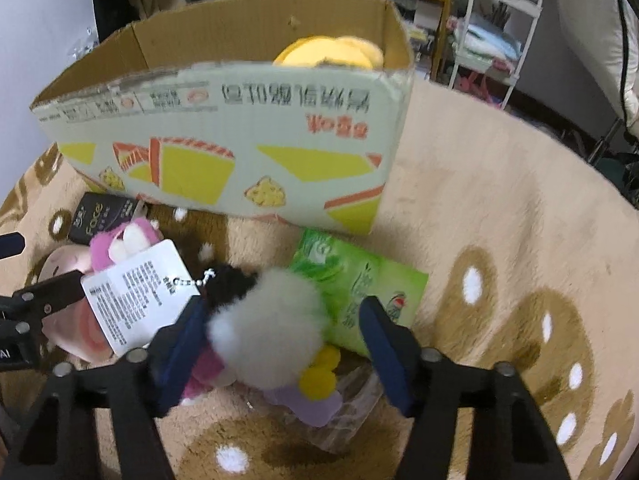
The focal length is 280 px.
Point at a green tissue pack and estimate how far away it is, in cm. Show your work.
Pixel: (346, 274)
Edges: (331, 343), (368, 251)
Apparent size = √((368 − 331)² + (343 − 251)²) = 99 px
Real size ≈ 5.1 cm
Depth = focal length × real size / apparent size = 280 × 5.1 / 99 = 14.4 cm
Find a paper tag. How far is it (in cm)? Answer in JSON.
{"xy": [134, 298], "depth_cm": 11.2}
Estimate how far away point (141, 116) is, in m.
0.116
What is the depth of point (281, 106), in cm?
9.9
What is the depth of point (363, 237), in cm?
17.7
